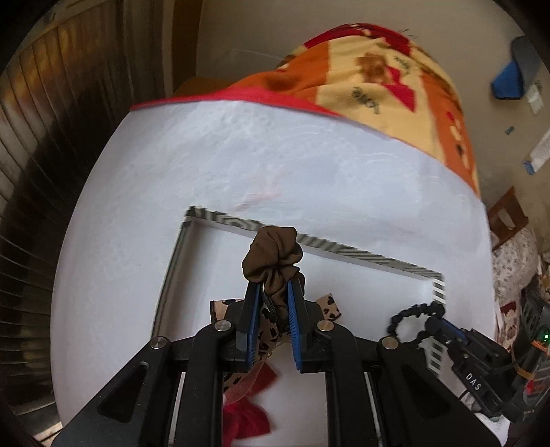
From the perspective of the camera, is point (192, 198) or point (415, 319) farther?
point (415, 319)

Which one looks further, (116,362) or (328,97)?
(328,97)

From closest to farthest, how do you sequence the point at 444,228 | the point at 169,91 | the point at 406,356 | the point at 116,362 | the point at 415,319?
the point at 406,356 → the point at 116,362 → the point at 415,319 → the point at 444,228 → the point at 169,91

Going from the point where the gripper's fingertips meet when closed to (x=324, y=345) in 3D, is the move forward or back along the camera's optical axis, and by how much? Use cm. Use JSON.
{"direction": "back", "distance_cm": 5.9}

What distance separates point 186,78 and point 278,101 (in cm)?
42.6

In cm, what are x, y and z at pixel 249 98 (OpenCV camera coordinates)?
(-3.1, -15.4, 21.1)

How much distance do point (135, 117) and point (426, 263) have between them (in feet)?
1.57

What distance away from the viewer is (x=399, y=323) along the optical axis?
0.723 ft

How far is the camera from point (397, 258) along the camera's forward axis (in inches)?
10.05

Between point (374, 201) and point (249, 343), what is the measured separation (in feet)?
0.76

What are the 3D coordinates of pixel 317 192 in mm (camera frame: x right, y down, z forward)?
(47, -43, 230)

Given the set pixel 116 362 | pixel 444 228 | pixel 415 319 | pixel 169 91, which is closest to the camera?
pixel 116 362

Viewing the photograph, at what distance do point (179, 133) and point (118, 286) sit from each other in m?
0.18

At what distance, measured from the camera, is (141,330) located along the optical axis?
15.0 centimetres

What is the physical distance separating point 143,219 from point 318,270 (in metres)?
0.19

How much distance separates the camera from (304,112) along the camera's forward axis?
0.23 metres

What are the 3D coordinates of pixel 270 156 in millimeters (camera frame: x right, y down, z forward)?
(-5, -80, 220)

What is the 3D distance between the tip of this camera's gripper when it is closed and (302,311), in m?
0.05

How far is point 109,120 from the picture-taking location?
0.27 meters

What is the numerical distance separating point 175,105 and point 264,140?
0.416 ft

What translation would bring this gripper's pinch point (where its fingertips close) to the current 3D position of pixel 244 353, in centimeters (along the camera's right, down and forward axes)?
(-1.1, 0.9, -6.4)

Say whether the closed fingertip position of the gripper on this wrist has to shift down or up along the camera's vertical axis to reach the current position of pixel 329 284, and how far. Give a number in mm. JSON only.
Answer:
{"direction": "down", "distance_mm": 22}

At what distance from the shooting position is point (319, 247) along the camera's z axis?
0.675ft

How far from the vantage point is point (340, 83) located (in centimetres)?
23.3

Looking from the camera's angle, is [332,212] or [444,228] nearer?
[332,212]

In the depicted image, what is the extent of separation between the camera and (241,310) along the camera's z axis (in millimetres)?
95

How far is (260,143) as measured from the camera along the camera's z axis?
0.713 ft
